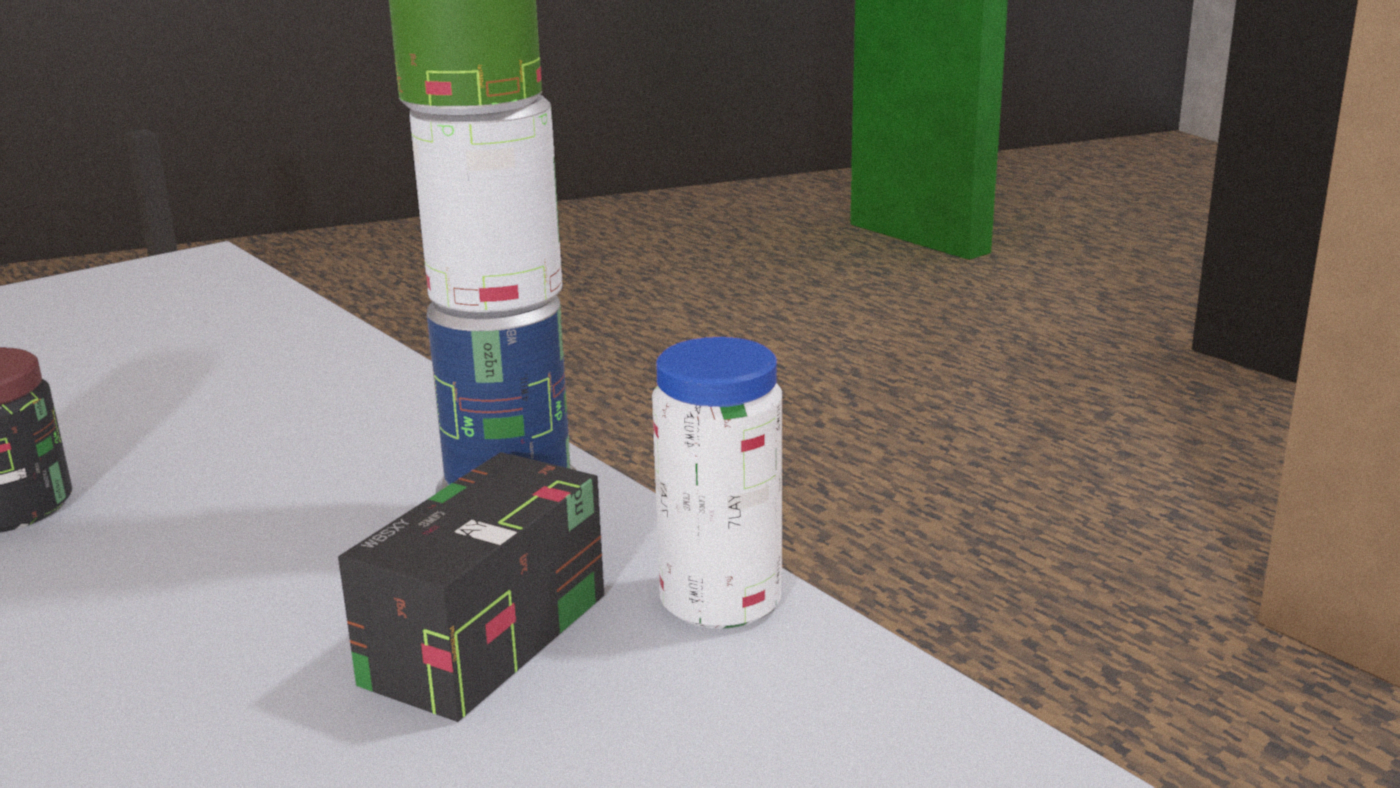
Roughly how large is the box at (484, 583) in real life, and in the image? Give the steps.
Actual size ≈ 14.7 cm
Edge pixels: (353, 667), (599, 510)
Size in the image = √((599 - 353)² + (667 - 510)²) = 292 px
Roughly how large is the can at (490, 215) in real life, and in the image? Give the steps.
Actual size ≈ 10.7 cm
Edge pixels: (480, 114), (501, 315)
Size in the image = √((501 - 480)² + (315 - 114)²) = 202 px
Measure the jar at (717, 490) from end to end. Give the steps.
Actual size ≈ 15.0 cm
Edge pixels: (717, 337), (717, 628)
Size in the image = 628 - 337 = 291 px
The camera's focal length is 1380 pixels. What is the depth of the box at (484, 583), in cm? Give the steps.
Distance from the camera = focal length · actual size / size in the image = 1380 · 14.7 / 292 = 69.5 cm
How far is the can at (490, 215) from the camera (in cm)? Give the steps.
Distance from the camera = focal length · actual size / size in the image = 1380 · 10.7 / 202 = 73.1 cm
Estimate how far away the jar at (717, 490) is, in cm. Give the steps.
Distance from the camera = focal length · actual size / size in the image = 1380 · 15.0 / 291 = 71.1 cm
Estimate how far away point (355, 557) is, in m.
0.649
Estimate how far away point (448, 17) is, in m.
0.674
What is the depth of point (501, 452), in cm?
75.2
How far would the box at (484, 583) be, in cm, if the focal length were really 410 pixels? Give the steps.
Distance from the camera = focal length · actual size / size in the image = 410 · 14.7 / 292 = 20.6 cm
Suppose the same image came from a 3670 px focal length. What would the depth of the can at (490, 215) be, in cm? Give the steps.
Distance from the camera = focal length · actual size / size in the image = 3670 · 10.7 / 202 = 194.4 cm
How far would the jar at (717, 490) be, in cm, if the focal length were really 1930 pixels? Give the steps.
Distance from the camera = focal length · actual size / size in the image = 1930 · 15.0 / 291 = 99.5 cm
